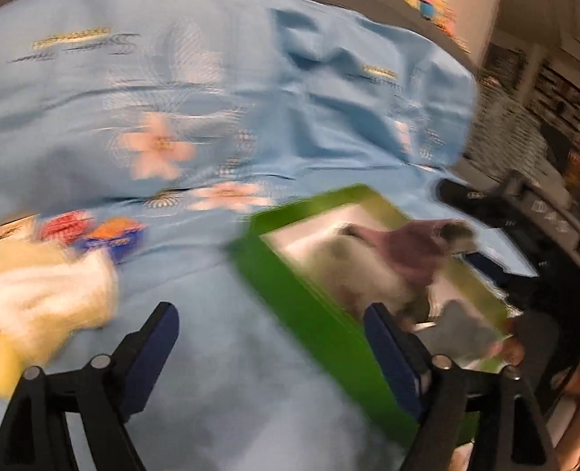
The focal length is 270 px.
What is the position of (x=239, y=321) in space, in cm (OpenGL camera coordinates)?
(-4.6, -8.0, -24.1)

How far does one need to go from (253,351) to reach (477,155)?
1.187m

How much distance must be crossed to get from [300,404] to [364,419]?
5.9 centimetres

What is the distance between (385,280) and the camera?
0.235 meters

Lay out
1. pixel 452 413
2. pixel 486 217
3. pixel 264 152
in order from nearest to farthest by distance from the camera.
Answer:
pixel 452 413 < pixel 486 217 < pixel 264 152

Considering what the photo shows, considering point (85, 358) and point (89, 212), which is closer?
point (85, 358)

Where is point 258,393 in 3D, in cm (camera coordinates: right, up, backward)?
(-2.4, -12.9, -19.5)

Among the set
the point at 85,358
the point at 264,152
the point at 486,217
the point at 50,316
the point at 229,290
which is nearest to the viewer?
the point at 486,217

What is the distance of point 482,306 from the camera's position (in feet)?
0.886

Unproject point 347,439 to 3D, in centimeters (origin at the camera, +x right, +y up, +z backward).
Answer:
(5.0, -16.8, -17.6)

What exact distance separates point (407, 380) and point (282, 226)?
222mm

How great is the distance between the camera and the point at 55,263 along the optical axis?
186mm

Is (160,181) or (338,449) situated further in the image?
(160,181)

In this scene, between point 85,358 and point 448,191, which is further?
point 85,358

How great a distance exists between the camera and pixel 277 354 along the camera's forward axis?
0.735 feet

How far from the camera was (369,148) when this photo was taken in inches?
21.47

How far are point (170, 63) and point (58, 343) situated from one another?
32.6 centimetres

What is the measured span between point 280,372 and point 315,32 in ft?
1.634

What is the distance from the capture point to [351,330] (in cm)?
17.7

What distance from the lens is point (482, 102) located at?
3.016ft

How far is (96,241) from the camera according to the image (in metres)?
0.239

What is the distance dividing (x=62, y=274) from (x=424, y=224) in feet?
1.106

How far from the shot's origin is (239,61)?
30.1 centimetres
